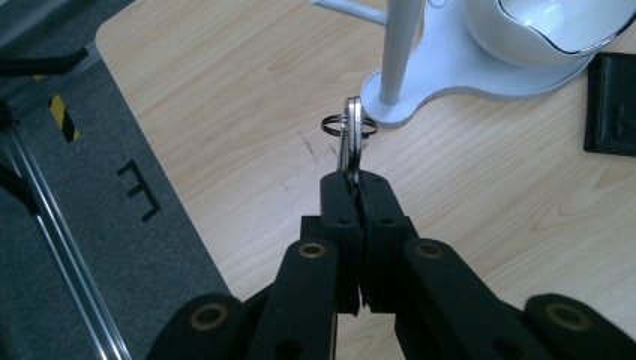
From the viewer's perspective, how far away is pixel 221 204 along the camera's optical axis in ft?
1.134

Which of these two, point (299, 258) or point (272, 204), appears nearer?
point (299, 258)

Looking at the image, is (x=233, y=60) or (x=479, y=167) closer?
(x=479, y=167)

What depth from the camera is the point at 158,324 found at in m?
0.962

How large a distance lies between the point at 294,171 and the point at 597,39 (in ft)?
0.921

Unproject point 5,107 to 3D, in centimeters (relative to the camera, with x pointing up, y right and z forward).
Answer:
(25.0, -107.2, 110.9)

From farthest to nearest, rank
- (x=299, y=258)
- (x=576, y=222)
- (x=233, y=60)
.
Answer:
(x=233, y=60) → (x=576, y=222) → (x=299, y=258)

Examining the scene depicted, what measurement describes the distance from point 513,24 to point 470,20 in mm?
46

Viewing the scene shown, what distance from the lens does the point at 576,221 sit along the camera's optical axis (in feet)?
0.972

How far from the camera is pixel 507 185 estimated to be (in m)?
0.309

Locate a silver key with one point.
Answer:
(350, 138)

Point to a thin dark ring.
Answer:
(327, 125)

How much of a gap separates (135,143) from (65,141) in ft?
0.879

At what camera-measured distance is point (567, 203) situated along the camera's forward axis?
0.300 m

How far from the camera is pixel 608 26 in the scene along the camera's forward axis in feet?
0.860

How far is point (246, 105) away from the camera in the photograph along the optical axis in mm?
358

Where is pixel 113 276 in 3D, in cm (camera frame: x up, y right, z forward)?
(-30.0, -63.6, 100.3)

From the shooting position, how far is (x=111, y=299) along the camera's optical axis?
0.993 metres

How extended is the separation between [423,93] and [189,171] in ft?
0.849
